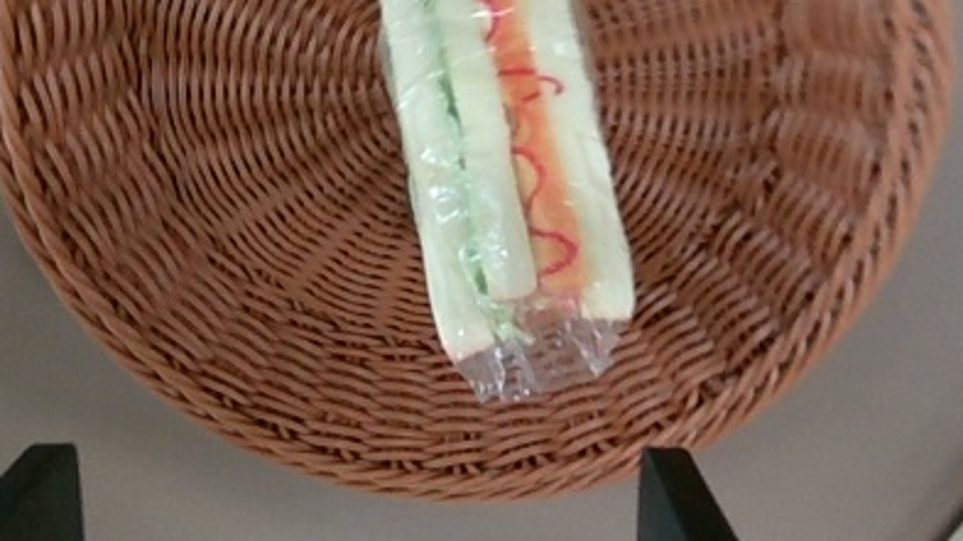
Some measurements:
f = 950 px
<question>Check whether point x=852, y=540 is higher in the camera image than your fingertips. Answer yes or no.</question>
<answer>No</answer>
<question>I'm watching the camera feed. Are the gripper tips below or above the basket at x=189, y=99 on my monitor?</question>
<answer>Below</answer>
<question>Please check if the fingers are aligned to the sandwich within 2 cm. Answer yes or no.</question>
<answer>No</answer>
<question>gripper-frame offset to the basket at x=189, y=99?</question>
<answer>Left by 7.5 cm, then up by 4.3 cm, then forward by 18.3 cm</answer>
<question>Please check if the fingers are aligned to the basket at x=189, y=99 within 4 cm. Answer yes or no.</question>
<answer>No</answer>
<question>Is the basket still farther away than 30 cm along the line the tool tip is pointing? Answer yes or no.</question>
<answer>No</answer>
